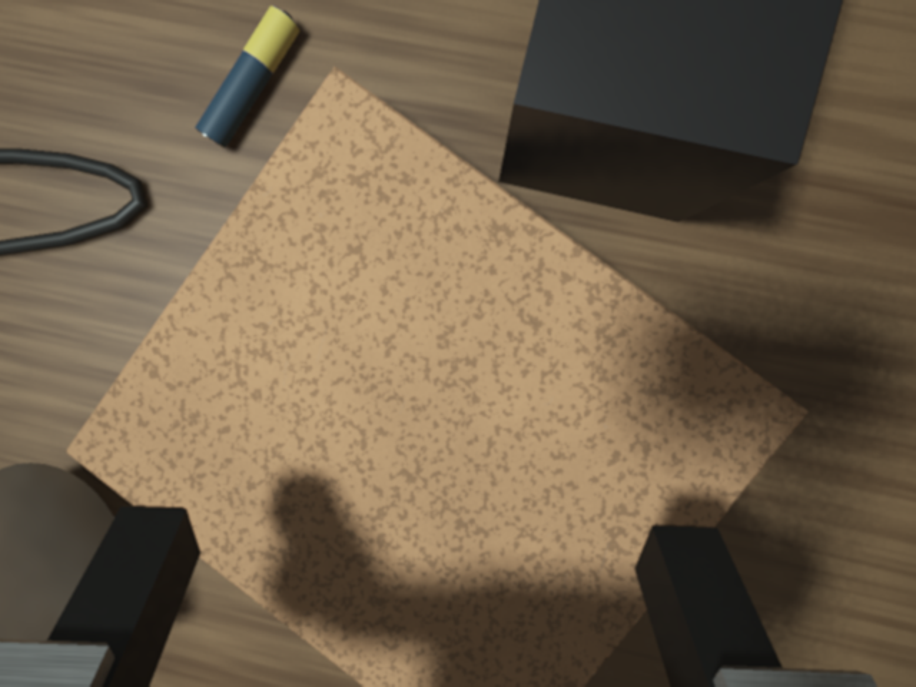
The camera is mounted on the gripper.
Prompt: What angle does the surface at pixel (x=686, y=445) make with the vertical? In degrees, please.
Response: Approx. 90 deg.

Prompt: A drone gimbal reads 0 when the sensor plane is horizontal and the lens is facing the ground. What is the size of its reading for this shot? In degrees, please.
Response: Approx. 2 deg.

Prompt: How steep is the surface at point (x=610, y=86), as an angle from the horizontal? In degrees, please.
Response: Approx. 0 deg.

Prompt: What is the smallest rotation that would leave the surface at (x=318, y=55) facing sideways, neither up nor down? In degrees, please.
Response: Approx. 90 deg.

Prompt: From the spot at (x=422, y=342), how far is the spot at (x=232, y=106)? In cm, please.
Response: Approx. 10 cm.

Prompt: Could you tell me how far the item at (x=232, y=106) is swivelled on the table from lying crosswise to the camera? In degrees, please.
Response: Approx. 56 deg.

